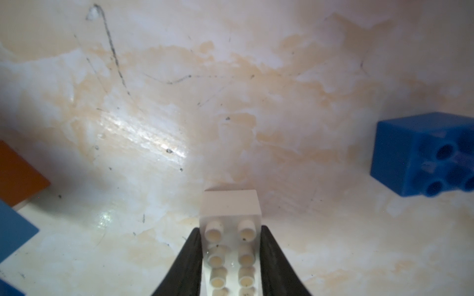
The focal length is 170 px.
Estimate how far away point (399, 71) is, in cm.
8.1
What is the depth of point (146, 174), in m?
0.096
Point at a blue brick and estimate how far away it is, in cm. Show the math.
Pixel: (423, 148)
Endpoints: (422, 114), (422, 194)
Apparent span = 194 - 114 = 80 px
True span ≈ 3.6 cm
Depth = focal length · true span / apparent span = 170 · 3.6 / 80 = 7.7 cm
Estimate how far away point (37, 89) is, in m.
0.081
